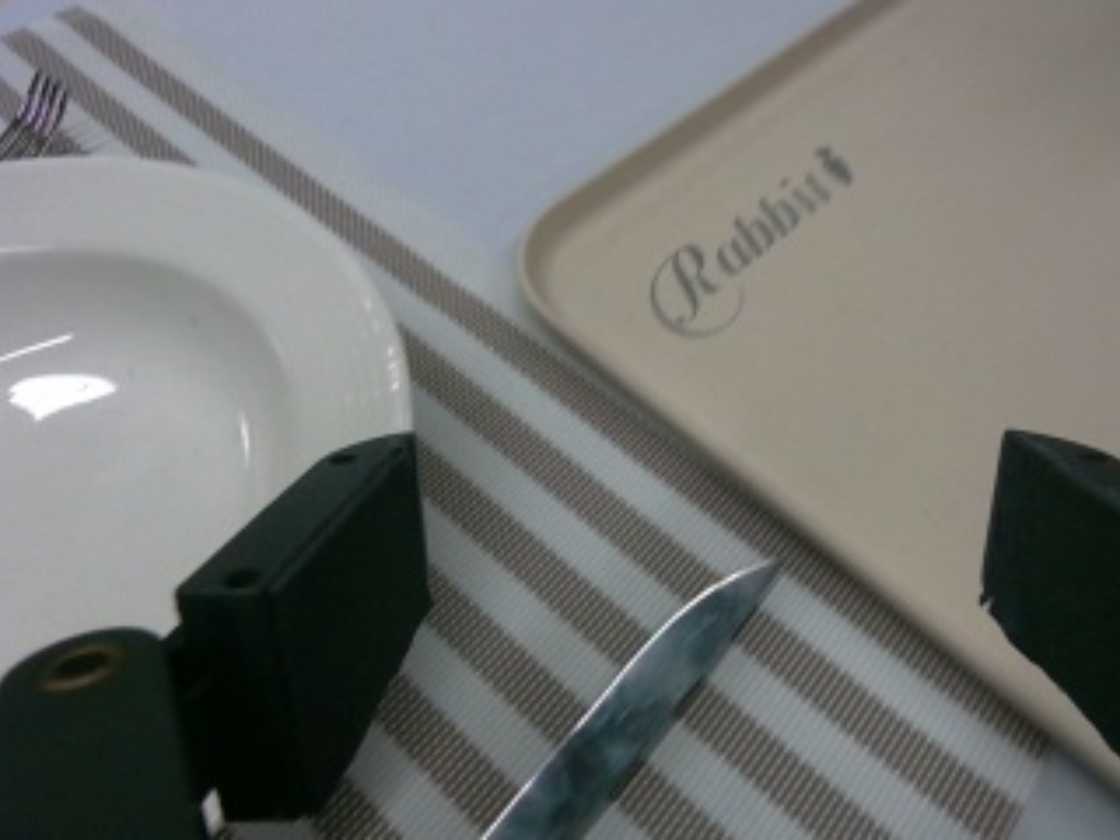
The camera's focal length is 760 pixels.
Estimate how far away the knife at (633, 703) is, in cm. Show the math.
Physical span ≈ 1.5 cm
Endpoints: (613, 686), (664, 729)
Span in pixels = sqrt((664 - 613)^2 + (729 - 686)^2) = 67 px
Depth = focal length * physical span / span in pixels = 760 * 1.5 / 67 = 17.0 cm
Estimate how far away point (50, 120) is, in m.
0.28
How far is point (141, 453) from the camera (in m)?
0.20
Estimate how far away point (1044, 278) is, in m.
0.25
